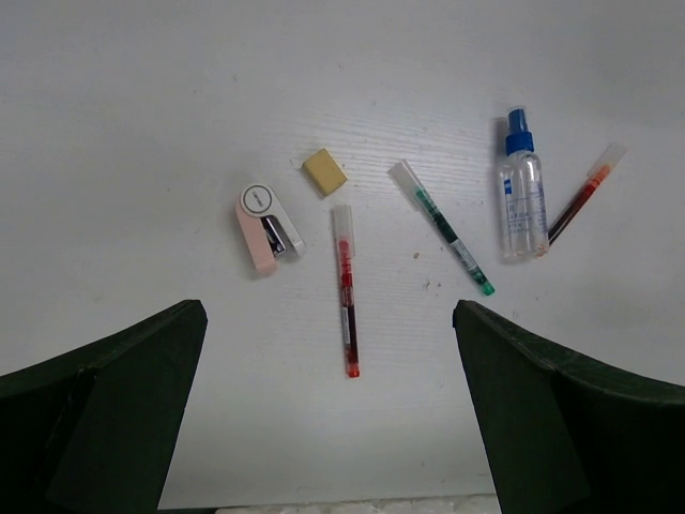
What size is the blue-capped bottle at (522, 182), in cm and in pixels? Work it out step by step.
True size ≈ 13.0 cm
Opposite edges: (519, 107), (526, 256)
Size in the image = √((526 - 519)² + (256 - 107)²) = 149 px
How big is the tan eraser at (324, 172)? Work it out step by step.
True size ≈ 3.2 cm
Opposite edges: (312, 155), (336, 188)
Size in the image = √((336 - 312)² + (188 - 155)²) = 41 px
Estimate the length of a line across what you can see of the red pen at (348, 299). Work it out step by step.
True size ≈ 14.0 cm
Opposite edges: (341, 206), (355, 377)
Size in the image = √((355 - 341)² + (377 - 206)²) = 172 px
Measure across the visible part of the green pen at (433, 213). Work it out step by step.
True size ≈ 13.8 cm
Opposite edges: (395, 165), (493, 289)
Size in the image = √((493 - 395)² + (289 - 165)²) = 158 px
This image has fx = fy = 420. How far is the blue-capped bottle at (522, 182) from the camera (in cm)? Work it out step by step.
Depth = focal length × true size / size in the image = 420 × 13.0 / 149 = 36.6 cm
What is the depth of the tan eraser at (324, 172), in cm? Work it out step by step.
Depth = focal length × true size / size in the image = 420 × 3.2 / 41 = 32.8 cm
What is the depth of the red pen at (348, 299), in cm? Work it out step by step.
Depth = focal length × true size / size in the image = 420 × 14.0 / 172 = 34.2 cm
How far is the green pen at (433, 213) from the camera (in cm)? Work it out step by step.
Depth = focal length × true size / size in the image = 420 × 13.8 / 158 = 36.7 cm
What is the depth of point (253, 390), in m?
0.329
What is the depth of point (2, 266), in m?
0.296
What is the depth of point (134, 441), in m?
0.101
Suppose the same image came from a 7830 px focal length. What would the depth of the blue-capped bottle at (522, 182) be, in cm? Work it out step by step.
Depth = focal length × true size / size in the image = 7830 × 13.0 / 149 = 683.2 cm
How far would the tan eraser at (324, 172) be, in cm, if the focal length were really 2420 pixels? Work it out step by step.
Depth = focal length × true size / size in the image = 2420 × 3.2 / 41 = 188.9 cm
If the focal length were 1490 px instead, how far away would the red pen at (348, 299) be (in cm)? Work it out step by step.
Depth = focal length × true size / size in the image = 1490 × 14.0 / 172 = 121.3 cm
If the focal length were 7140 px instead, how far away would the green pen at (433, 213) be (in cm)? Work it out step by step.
Depth = focal length × true size / size in the image = 7140 × 13.8 / 158 = 623.6 cm
